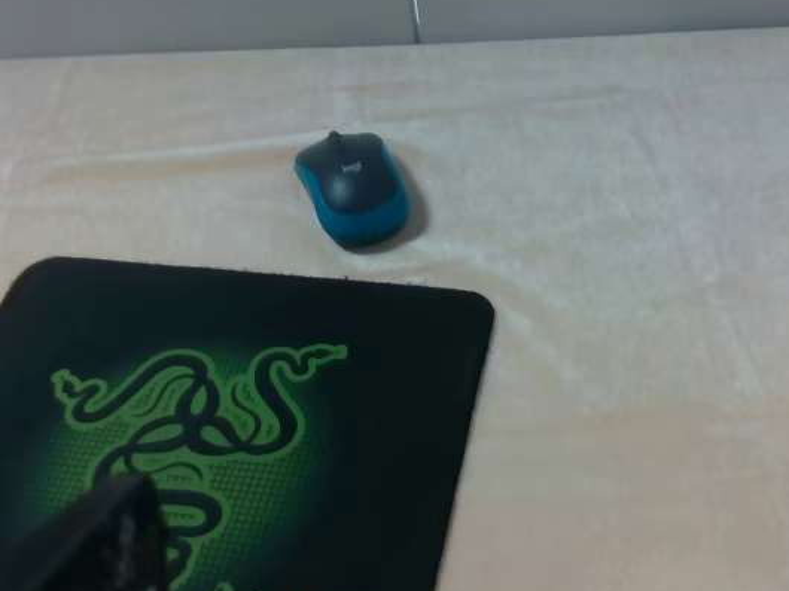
Q1. Determine if the end effector, advanced 20cm along its pointing direction, would still be short of the mouse located at (349, 173). Answer yes or no.
A1. Yes.

Q2. From the wrist camera, does the mouse located at (349, 173) show up left or right of the gripper?
A2. left

